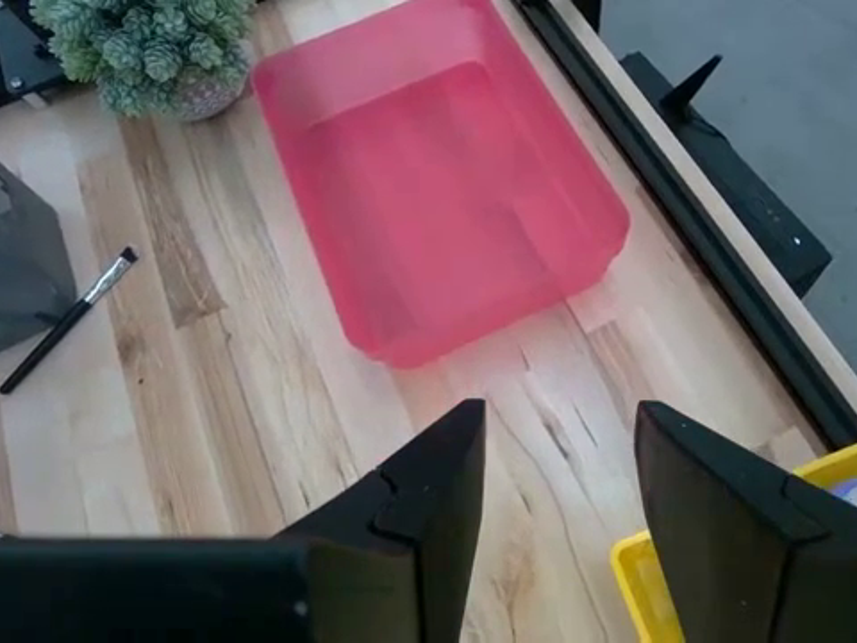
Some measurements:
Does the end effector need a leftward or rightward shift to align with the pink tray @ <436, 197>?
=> It's left for the pink tray @ <436, 197>.
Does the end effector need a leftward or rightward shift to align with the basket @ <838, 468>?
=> It's right for the basket @ <838, 468>.
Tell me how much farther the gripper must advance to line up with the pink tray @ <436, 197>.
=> It's 36.2 centimeters.
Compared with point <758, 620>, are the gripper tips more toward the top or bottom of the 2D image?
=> The gripper tips are nearer the top of the 2D image than point <758, 620>.
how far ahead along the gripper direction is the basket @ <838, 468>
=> About 16.4 centimeters along the axis.
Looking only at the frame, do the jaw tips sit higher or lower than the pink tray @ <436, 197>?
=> In the frame, the jaw tips appear lower than the pink tray @ <436, 197>.
